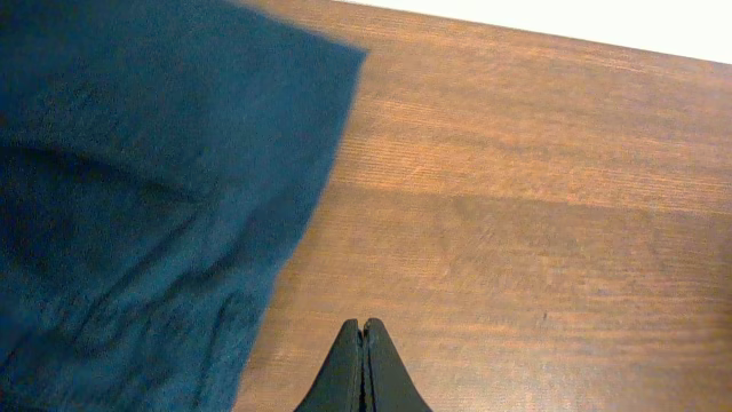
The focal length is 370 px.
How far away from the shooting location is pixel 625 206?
0.878 ft

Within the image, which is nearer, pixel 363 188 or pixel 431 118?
pixel 363 188

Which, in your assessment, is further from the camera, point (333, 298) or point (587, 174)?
point (587, 174)

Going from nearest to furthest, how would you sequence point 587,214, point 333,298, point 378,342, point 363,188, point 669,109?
1. point 378,342
2. point 333,298
3. point 363,188
4. point 587,214
5. point 669,109

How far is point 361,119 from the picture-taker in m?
0.25

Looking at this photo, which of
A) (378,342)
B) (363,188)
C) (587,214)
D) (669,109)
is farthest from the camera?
(669,109)

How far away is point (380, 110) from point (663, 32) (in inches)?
10.02

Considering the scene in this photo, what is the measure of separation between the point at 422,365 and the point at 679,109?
0.30 m

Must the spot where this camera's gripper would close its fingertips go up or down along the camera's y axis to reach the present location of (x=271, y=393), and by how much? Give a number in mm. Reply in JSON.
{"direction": "down", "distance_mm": 64}

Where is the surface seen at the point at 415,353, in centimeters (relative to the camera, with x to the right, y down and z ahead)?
(2.7, 8.4, 21.2)

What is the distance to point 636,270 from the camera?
0.25 metres

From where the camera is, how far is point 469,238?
0.24 m

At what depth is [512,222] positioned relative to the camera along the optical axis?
0.25 m

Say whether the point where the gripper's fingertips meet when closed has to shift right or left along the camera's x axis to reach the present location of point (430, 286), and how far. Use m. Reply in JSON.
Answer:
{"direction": "right", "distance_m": 0.039}

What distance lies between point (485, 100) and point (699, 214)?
0.604 ft

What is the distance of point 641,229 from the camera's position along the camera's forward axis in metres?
0.26

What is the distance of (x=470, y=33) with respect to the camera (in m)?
0.29

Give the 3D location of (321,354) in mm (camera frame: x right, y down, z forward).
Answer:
(-25, 81, 204)

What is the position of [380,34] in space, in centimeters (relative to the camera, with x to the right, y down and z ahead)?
(0.9, -12.8, 27.5)

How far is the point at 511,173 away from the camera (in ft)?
0.85

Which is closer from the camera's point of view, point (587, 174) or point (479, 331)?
point (479, 331)

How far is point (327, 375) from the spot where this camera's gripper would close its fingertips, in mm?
31

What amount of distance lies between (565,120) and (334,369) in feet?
0.93

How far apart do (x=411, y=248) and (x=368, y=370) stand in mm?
165

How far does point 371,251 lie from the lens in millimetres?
225

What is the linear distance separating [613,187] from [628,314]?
0.09 meters

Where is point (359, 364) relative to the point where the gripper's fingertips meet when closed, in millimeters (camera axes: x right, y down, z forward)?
(-1, -4, -25)
